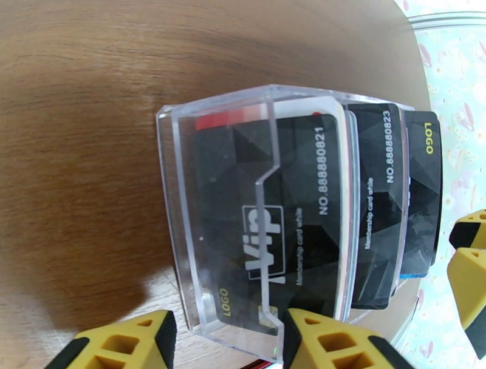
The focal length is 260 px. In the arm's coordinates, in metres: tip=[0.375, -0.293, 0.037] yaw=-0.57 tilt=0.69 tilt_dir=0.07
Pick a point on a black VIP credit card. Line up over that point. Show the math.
Black VIP credit card: at (422, 123)
Where the gripper would land: (238, 316)
Error right in the image ≈ 0.074 m
Error up in the image ≈ 0.079 m
Image right, in the arm's axes = (cos(yaw), sin(yaw)) = (cos(-0.57), sin(-0.57)) = (0.842, -0.540)
Image up, in the arm's axes = (-sin(yaw), cos(yaw)) = (0.540, 0.842)
Move = error right × image right + error up × image up = 0.074 × (0.842, -0.540) + 0.079 × (0.540, 0.842) = (0.105, 0.027) m
Target = tip + move = (0.375, -0.293) + (0.105, 0.027) = (0.480, -0.266) m
Distance to move = √(0.105² + 0.027²) = 0.108 m
Already lined up (within 0.02 m)? 0.108 ≥ 0.02, so no
